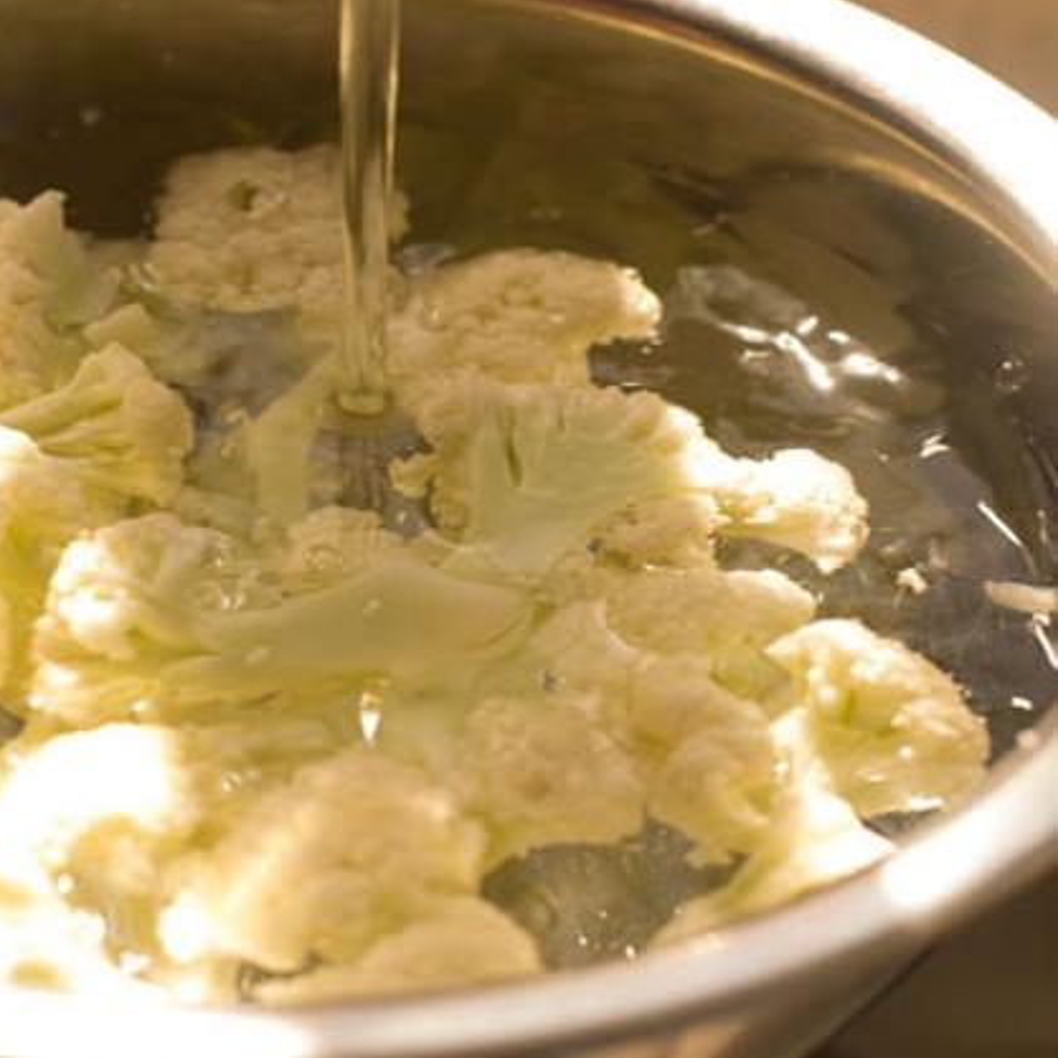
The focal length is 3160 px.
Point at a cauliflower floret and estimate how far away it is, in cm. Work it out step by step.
Position in the image: (232, 638)
Edges: (39, 627), (521, 622)
Size in pixels = √((521 − 39)² + (627 − 622)²) = 482 px
Real size ≈ 6.5 cm
Distance = focal length × real size / size in pixels = 3160 × 6.5 / 482 = 42.6 cm
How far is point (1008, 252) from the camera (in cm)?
47.3
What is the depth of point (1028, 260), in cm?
46.8
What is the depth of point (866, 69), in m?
0.50
